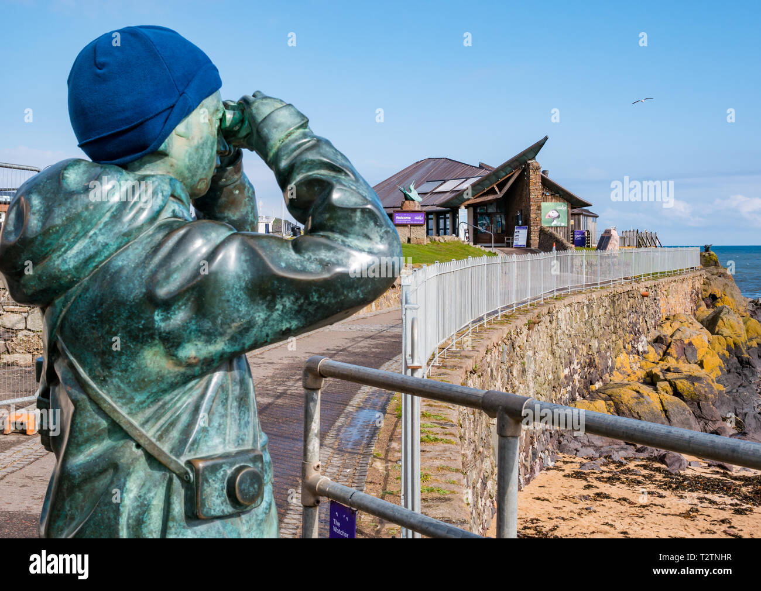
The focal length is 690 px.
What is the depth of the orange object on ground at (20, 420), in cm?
719.5
